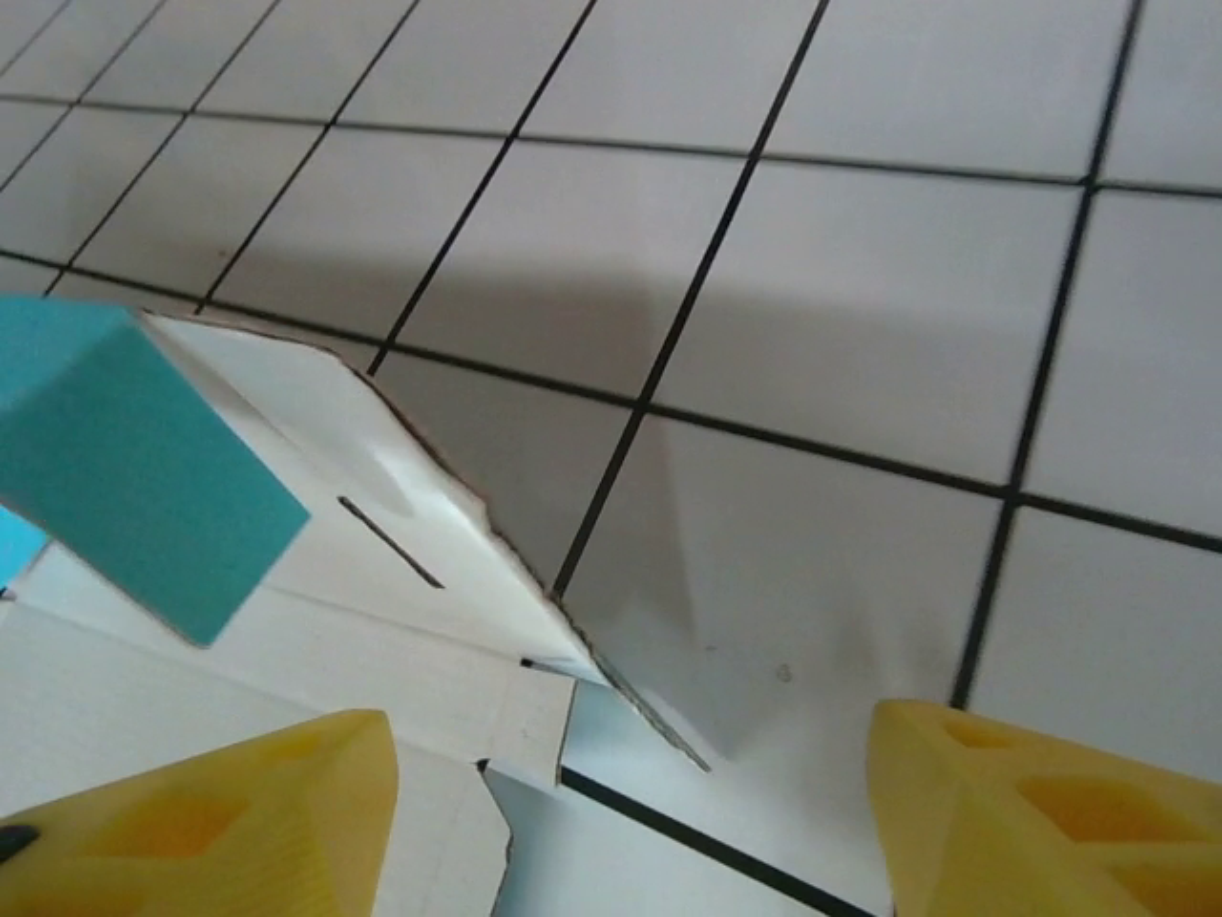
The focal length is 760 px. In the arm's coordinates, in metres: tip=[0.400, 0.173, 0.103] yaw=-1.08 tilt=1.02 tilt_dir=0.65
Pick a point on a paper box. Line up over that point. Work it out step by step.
Paper box: at (214, 467)
Spot straight below the gripper: (730, 818)
Offset right in the picture ≈ -0.049 m
Offset up in the picture ≈ 0.033 m
Picture right, in the arm's axes = (cos(yaw), sin(yaw)) = (cos(-1.08), sin(-1.08)) = (0.471, -0.882)
Picture up, in the arm's axes = (-sin(yaw), cos(yaw)) = (0.882, 0.471)
Move = offset right × picture right + offset up × picture up = -0.049 × (0.471, -0.882) + 0.033 × (0.882, 0.471) = (0.006, 0.059) m
New position = tip + move = (0.400, 0.173) + (0.006, 0.059) = (0.406, 0.232) m
Distance to move = √(0.006² + 0.059²) = 0.059 m
Lined up to begin with (within 0.02 m)? 0.059 ≥ 0.02, so no
